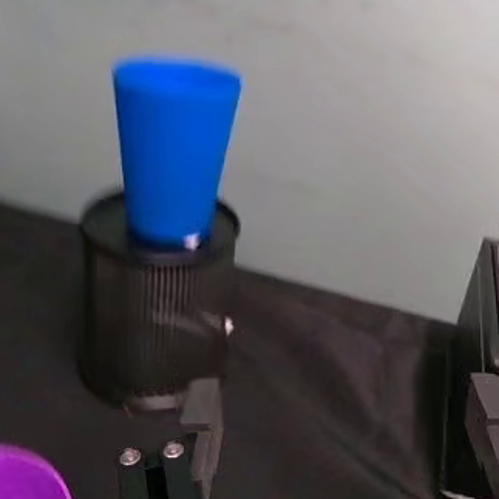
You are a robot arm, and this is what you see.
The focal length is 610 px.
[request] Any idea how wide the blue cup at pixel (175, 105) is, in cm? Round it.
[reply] 5
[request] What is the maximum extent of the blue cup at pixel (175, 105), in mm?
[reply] 98
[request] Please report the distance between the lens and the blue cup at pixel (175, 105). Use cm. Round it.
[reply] 27
